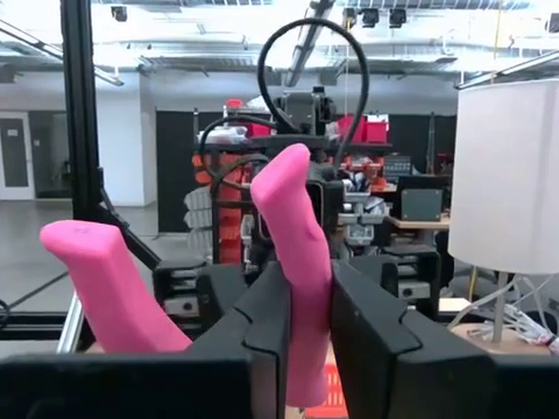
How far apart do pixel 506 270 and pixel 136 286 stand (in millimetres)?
545

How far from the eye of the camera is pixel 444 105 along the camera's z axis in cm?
499.9

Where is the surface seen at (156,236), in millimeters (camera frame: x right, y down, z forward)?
(-1375, 305, 4155)

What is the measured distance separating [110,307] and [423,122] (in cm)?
501.1

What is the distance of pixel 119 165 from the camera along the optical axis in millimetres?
5043

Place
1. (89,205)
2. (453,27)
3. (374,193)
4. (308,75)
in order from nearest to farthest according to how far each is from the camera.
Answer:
1. (89,205)
2. (374,193)
3. (453,27)
4. (308,75)

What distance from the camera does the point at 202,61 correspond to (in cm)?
485.7

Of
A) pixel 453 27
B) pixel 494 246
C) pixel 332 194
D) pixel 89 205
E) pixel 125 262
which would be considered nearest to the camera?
pixel 125 262

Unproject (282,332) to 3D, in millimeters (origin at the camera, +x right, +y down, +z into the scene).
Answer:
(0, 21, 65)

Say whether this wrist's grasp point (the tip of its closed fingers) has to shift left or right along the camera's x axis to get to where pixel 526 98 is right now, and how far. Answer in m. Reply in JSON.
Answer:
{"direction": "right", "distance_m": 0.297}

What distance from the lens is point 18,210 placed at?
5.04 meters

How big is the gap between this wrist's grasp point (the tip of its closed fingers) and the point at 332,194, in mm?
139

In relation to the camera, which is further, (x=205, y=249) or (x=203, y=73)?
(x=203, y=73)

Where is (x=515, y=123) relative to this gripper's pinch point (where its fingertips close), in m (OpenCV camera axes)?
(0.291, -0.128, 0.371)

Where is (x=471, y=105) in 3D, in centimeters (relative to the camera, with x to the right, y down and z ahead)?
(26.5, -14.5, 52.5)

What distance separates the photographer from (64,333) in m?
0.57

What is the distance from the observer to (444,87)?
16.296 ft

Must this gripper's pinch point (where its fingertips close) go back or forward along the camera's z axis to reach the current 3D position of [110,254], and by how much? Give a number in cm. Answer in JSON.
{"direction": "back", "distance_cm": 2.7}

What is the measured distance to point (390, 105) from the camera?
4.95 metres

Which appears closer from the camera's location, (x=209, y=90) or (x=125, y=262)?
(x=125, y=262)

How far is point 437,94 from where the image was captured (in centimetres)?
497.3

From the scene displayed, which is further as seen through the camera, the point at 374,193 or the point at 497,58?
the point at 497,58

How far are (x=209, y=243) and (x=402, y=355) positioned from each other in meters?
2.78

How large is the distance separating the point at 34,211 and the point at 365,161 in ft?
15.72

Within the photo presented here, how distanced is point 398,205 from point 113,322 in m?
2.31

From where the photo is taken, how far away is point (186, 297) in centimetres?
23.4

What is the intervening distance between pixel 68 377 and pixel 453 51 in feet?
17.99
